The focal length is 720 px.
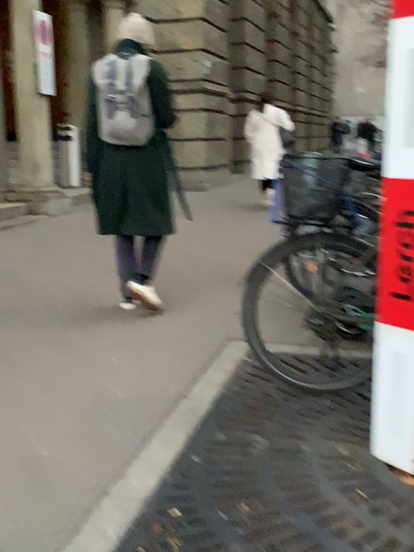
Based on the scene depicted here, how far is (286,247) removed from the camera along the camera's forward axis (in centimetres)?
321

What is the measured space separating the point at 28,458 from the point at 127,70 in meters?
2.42

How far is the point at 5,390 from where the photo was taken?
3.22 meters

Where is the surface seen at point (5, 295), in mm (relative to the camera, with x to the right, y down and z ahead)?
(-1359, 127, 4814)

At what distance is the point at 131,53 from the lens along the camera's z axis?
4242mm

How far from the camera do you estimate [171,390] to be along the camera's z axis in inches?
128

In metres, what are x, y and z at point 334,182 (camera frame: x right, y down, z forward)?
(0.54, -0.39, 3.06)

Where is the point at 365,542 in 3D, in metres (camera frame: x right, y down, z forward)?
(0.46, 0.77, 2.11)

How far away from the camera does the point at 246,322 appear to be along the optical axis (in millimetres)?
3183

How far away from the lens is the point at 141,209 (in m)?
4.33

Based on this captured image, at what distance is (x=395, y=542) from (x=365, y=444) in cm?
61

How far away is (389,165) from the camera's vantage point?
2405 mm

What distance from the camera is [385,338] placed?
2.46 m

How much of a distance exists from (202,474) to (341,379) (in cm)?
115

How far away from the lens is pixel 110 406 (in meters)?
3.04
